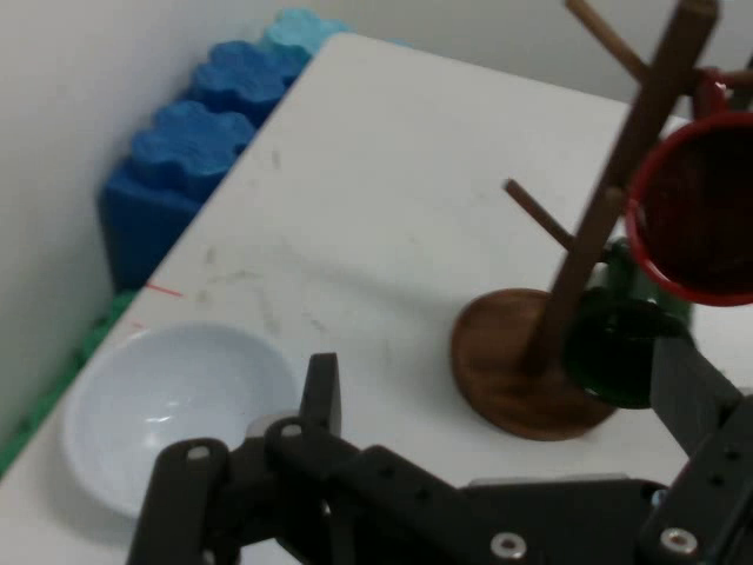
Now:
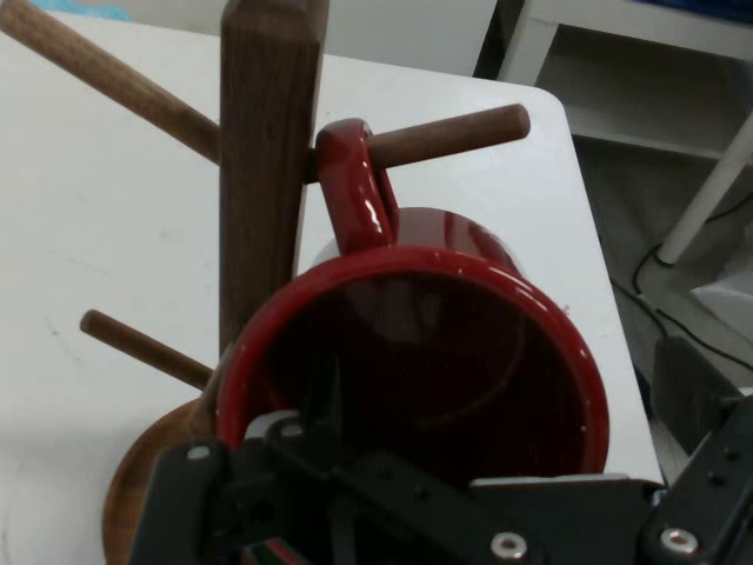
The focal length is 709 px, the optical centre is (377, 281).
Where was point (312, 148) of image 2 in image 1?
[692, 76]
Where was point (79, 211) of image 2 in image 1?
[428, 173]
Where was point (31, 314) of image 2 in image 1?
[400, 227]
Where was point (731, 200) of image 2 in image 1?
out of view
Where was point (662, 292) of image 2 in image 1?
out of view
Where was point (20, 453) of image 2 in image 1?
[395, 300]
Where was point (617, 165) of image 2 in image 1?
out of view
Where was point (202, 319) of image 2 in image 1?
[507, 251]
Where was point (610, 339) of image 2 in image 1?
out of view
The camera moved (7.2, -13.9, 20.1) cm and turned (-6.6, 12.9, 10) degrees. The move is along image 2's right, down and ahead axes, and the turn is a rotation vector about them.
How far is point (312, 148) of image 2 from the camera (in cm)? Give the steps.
In image 1: (692, 76)
Lens distortion: small
Without the rotation = (692, 76) rotated by (6.6, -12.9, -10) degrees = (480, -37)
Shift in y = -37 − 148 = -185 px
Pixels from centre = -37 − 281 = -318 px
Depth = (focal length × move down − pixels from centre × move ahead) ÷ shift = (709 × (-13.9) − (-318) × 20.1) ÷ (-185) = (-9855.1 − (-6391.8)) ÷ (-185) = -3463.3 ÷ (-185) = 18.7 cm
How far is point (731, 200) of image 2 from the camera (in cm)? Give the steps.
In image 1: out of view, so can't triangulate
Estimated depth ≈ 153.3 cm
